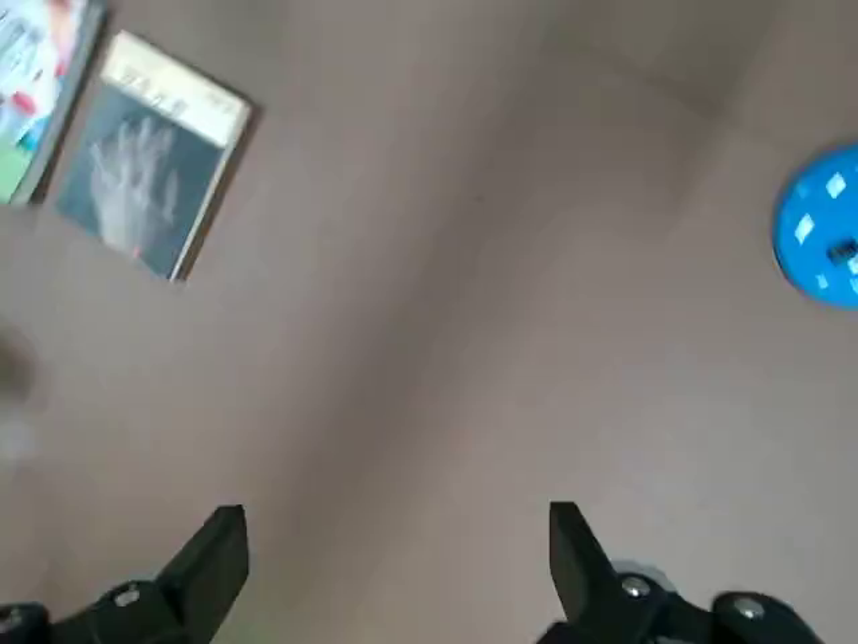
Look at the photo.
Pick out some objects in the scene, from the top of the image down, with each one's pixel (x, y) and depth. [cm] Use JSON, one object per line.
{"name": "colorful book", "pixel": [46, 46], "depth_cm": 55.6}
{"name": "book with hand cover", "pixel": [157, 144], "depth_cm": 55.3}
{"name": "blue round object", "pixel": [815, 234], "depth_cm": 44.0}

